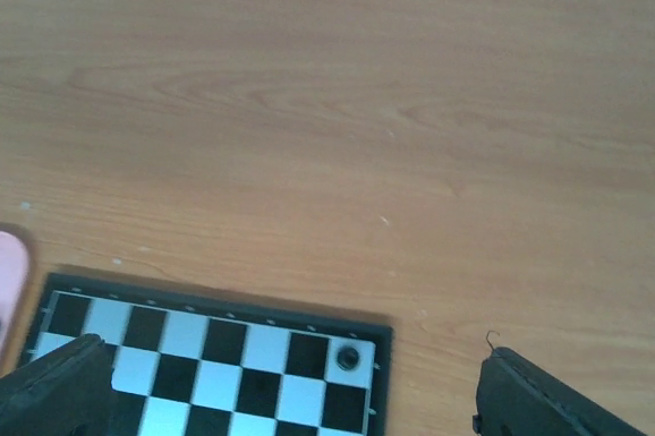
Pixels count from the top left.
fingertips to the board at pixel (236,392), full move in tool frame pls
Measure in millimetres. left 46 / down 190 / forward 164
Tell me the along-axis distance from the gripper's tips to the black pawn at pixel (349,358). Measure in millimetres. Digits only. 180
If the gripper were to line up with the black pawn at pixel (349,358), would it shift left or right? right
